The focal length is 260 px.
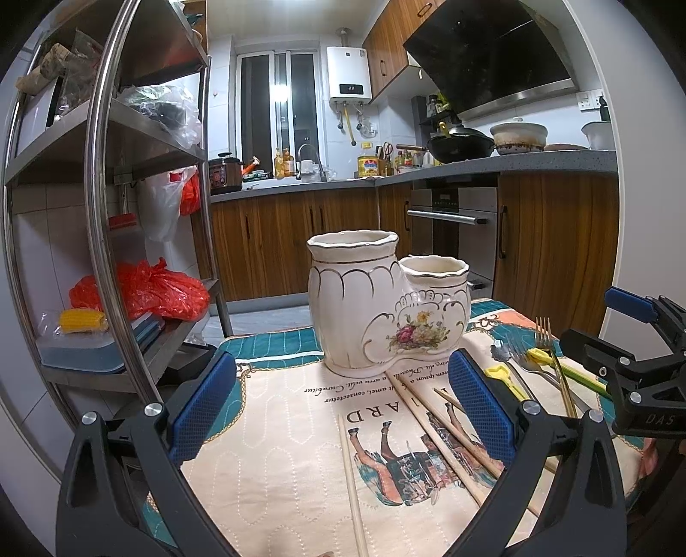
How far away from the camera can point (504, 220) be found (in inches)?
24.69

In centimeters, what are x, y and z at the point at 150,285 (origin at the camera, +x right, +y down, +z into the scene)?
(-40.4, 0.9, 45.9)

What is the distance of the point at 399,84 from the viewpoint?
4.793 feet

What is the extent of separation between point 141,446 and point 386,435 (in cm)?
17.3

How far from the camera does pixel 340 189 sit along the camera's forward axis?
1584 millimetres

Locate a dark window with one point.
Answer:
(279, 107)

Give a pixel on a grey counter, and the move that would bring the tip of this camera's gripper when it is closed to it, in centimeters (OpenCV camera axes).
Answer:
[471, 169], offset (40.6, -37.7, 55.7)

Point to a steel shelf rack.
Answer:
(96,180)

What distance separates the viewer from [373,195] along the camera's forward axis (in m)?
1.631

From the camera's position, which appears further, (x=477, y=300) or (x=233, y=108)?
(x=233, y=108)

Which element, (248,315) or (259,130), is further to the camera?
(259,130)

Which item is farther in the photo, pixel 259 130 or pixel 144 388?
pixel 259 130

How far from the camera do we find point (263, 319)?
1.588m

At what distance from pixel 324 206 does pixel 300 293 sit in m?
0.587

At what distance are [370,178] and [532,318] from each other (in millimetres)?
1301

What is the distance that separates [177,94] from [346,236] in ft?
1.692

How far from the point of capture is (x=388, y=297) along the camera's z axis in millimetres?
222

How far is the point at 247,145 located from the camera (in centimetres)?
199.0

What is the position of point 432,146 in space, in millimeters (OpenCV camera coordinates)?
(461, -669, 1129)

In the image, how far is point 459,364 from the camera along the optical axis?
0.320 ft
